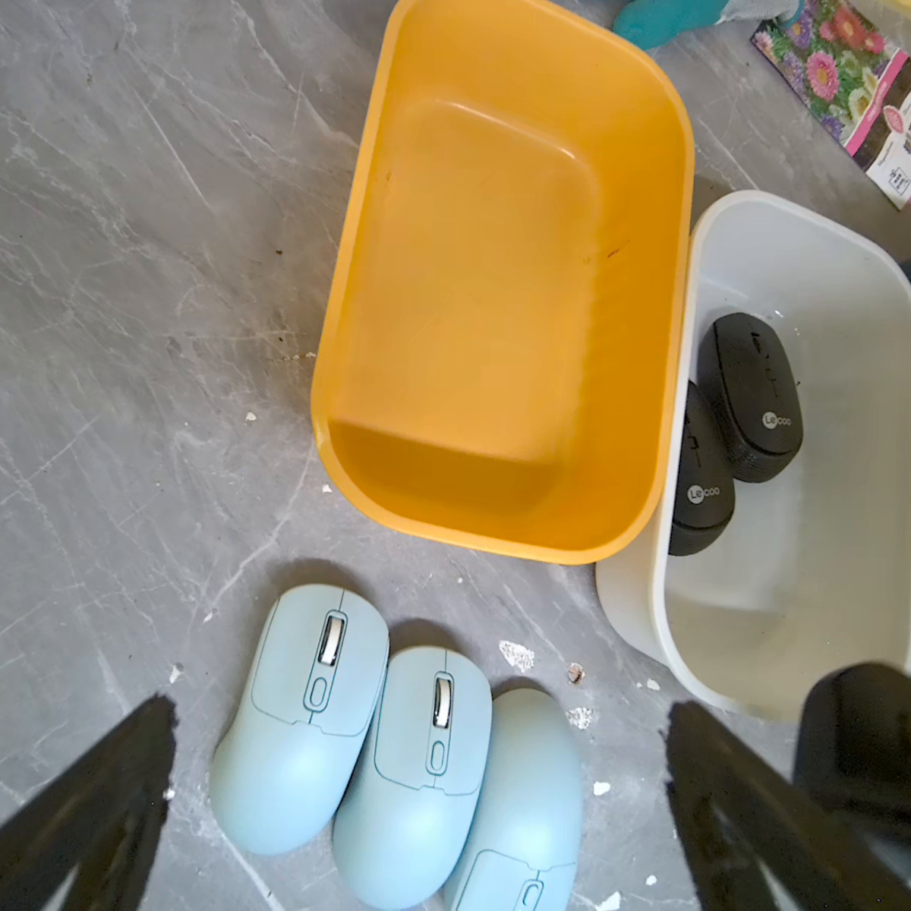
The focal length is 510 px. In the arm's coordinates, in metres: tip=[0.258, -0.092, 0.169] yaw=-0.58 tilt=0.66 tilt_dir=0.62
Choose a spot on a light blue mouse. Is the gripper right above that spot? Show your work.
Light blue mouse: at (289, 748)
Going straight down, the gripper lands at: (327, 607)
Gap right in the picture ~ -0.016 m
Gap up in the picture ~ -0.049 m
Picture right, in the arm's axes = (cos(yaw), sin(yaw)) = (cos(-0.58), sin(-0.58)) = (0.836, -0.548)
Picture up, in the arm's axes = (-sin(yaw), cos(yaw)) = (0.548, 0.836)
Move = gap right * picture right + gap up * picture up = -0.016 * (0.836, -0.548) + (-0.049) * (0.548, 0.836) = (-0.040, -0.032) m
Target = tip + move = (0.258, -0.092) + (-0.040, -0.032) = (0.218, -0.124) m
Length of the move = sqrt((-0.040)**2 + (-0.032)**2) = 0.051 m
Lined up (within 0.02 m)? 0.051 >= 0.02, so no
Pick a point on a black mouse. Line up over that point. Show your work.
Black mouse: at (745, 374)
Going straight down, the gripper lands at: (327, 607)
Gap right in the picture ~ 0.242 m
Gap up in the picture ~ 0.116 m
Picture right, in the arm's axes = (cos(yaw), sin(yaw)) = (cos(-0.58), sin(-0.58)) = (0.836, -0.548)
Picture up, in the arm's axes = (-sin(yaw), cos(yaw)) = (0.548, 0.836)
Move = gap right * picture right + gap up * picture up = 0.242 * (0.836, -0.548) + 0.116 * (0.548, 0.836) = (0.266, -0.036) m
Target = tip + move = (0.258, -0.092) + (0.266, -0.036) = (0.524, -0.128) m
Length of the move = sqrt(0.266**2 + (-0.036)**2) = 0.268 m
Lined up to begin with (within 0.02 m)? 0.268 >= 0.02, so no
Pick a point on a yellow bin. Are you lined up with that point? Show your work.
Yellow bin: at (496, 377)
Going straight down, the gripper lands at: (327, 607)
Gap right in the picture ~ 0.093 m
Gap up in the picture ~ 0.110 m
Picture right, in the arm's axes = (cos(yaw), sin(yaw)) = (cos(-0.58), sin(-0.58)) = (0.836, -0.548)
Picture up, in the arm's axes = (-sin(yaw), cos(yaw)) = (0.548, 0.836)
Move = gap right * picture right + gap up * picture up = 0.093 * (0.836, -0.548) + 0.110 * (0.548, 0.836) = (0.138, 0.041) m
Target = tip + move = (0.258, -0.092) + (0.138, 0.041) = (0.396, -0.051) m
Length of the move = sqrt(0.138**2 + 0.041**2) = 0.144 m
Lined up (within 0.02 m)? 0.144 >= 0.02, so no
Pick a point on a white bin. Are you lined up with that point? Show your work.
White bin: at (795, 602)
Going straight down, the gripper lands at: (327, 607)
Gap right in the picture ~ 0.291 m
Gap up in the picture ~ -0.011 m
Picture right, in the arm's axes = (cos(yaw), sin(yaw)) = (cos(-0.58), sin(-0.58)) = (0.836, -0.548)
Picture up, in the arm's axes = (-sin(yaw), cos(yaw)) = (0.548, 0.836)
Move = gap right * picture right + gap up * picture up = 0.291 * (0.836, -0.548) + (-0.011) * (0.548, 0.836) = (0.237, -0.169) m
Target = tip + move = (0.258, -0.092) + (0.237, -0.169) = (0.495, -0.261) m
Length of the move = sqrt(0.237**2 + (-0.169)**2) = 0.291 m
Lined up (within 0.02 m)? 0.291 >= 0.02, so no
